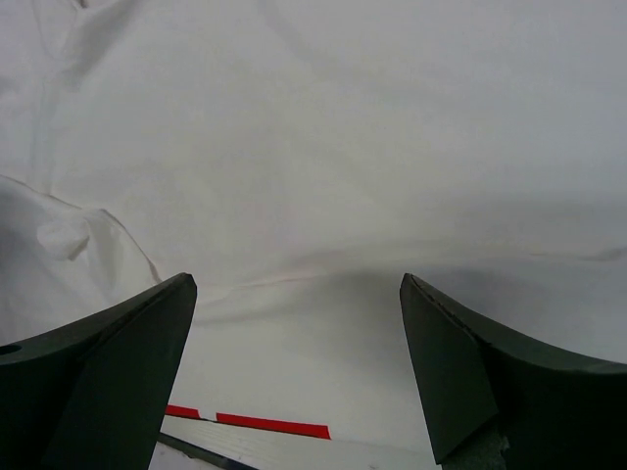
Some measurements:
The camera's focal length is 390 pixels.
- How far is point (87, 117) from where the picture was taken? Roughly is fine.
- About 314 mm
- How far is point (506, 160) from where the picture was taken? Roughly is fine.
- About 199 mm
- How far is point (24, 212) from where the picture was taken? Roughly is fine.
- About 382 mm
